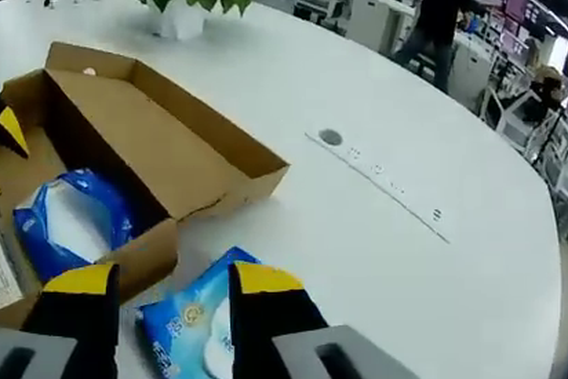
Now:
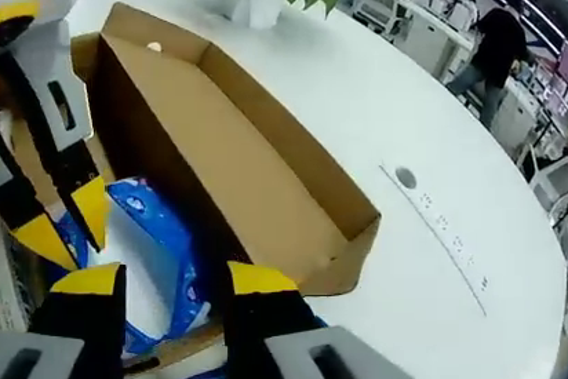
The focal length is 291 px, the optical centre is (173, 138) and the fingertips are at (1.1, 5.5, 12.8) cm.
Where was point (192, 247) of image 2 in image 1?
[125, 204]
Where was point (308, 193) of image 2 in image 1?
[222, 158]
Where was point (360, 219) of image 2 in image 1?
[267, 167]
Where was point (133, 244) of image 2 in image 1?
[82, 208]
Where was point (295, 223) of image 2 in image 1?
[206, 177]
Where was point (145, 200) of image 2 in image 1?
[89, 180]
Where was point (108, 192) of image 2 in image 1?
[61, 178]
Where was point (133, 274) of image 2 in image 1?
[83, 229]
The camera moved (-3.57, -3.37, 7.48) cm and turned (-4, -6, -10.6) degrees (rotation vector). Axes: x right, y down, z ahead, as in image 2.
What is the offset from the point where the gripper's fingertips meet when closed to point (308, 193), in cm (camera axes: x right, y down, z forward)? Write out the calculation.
In image 1: (222, 158)
Lens distortion: too large to triangulate
Depth ≈ 25.0 cm
Right of the camera ≈ 12.7 cm
Down from the camera ≈ 5.2 cm
Offset = (right, down, depth) - fingertips = (12.7, 5.2, 25.0) - (1.1, 5.5, 12.8) = (11.6, -0.3, 12.2) cm
Between the fingers? no
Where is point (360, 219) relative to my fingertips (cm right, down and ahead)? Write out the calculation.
In image 1: (267, 167)
Lens distortion: too large to triangulate
Depth ≈ 21.3 cm
Right of the camera ≈ 16.7 cm
Down from the camera ≈ 7.3 cm
Offset = (right, down, depth) - fingertips = (16.7, 7.3, 21.3) - (1.1, 5.5, 12.8) = (15.6, 1.8, 8.5) cm
Between the fingers? no
